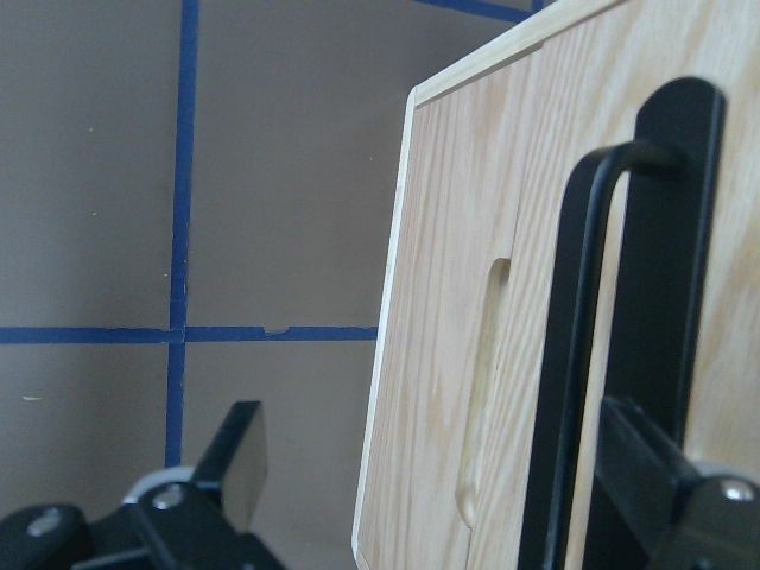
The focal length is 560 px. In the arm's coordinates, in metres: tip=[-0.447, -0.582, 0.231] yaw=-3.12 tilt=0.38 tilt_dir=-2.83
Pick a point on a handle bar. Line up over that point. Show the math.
Handle bar: at (570, 358)
Going straight down, the gripper lands at: (292, 310)
Gap right in the image ≈ 0.030 m
Gap up in the image ≈ 0.019 m, after correcting for the viewing angle (in raw pixels, the point is below the landing spot)
Image right, in the arm's axes = (cos(yaw), sin(yaw)) = (cos(-3.12), sin(-3.12)) = (-1.000, -0.022)
Image up, in the arm's axes = (-sin(yaw), cos(yaw)) = (0.022, -1.000)
Move = gap right × image right + gap up × image up = 0.030 × (-1.000, -0.022) + 0.019 × (0.022, -1.000) = (-0.030, -0.020) m
New position = tip + move = (-0.447, -0.582) + (-0.030, -0.020) = (-0.477, -0.602) m
Length of the move = √((-0.030)² + (-0.020)²) = 0.036 m
Lined up before the move (within 0.02 m)? 0.036 ≥ 0.02, so no
